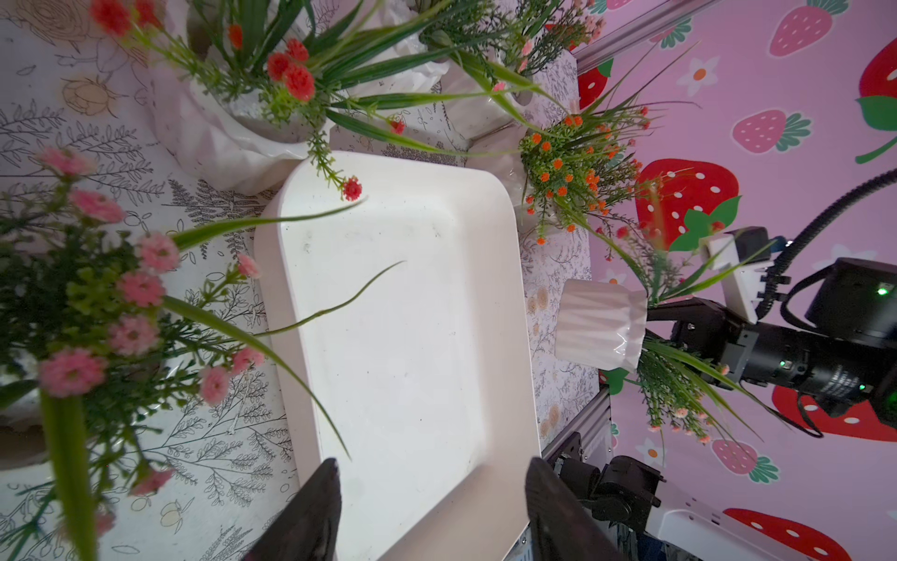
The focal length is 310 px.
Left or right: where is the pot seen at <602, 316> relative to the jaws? right
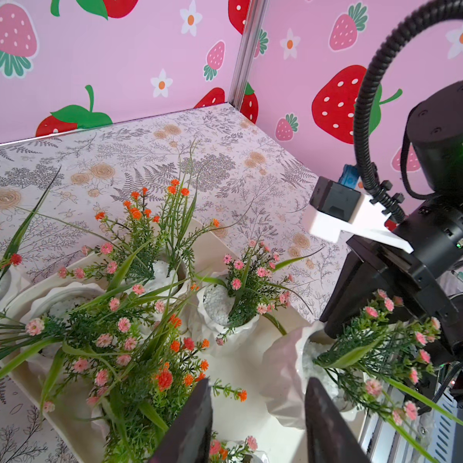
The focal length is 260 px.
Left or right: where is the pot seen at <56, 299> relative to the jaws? left
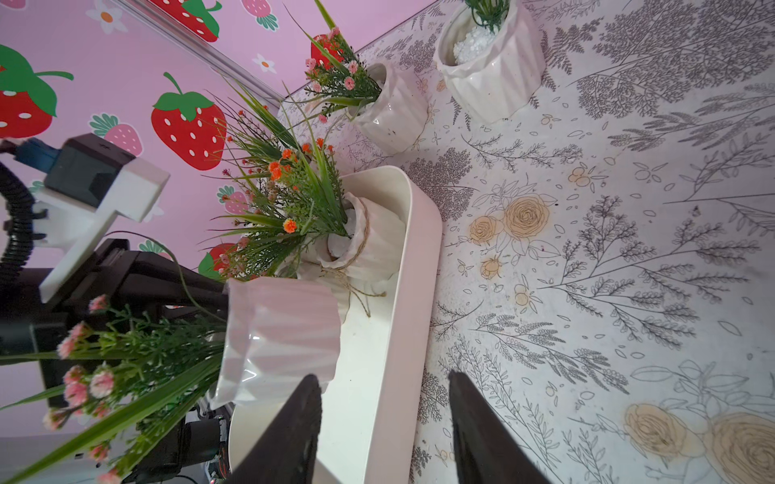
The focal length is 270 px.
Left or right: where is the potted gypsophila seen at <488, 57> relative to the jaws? right
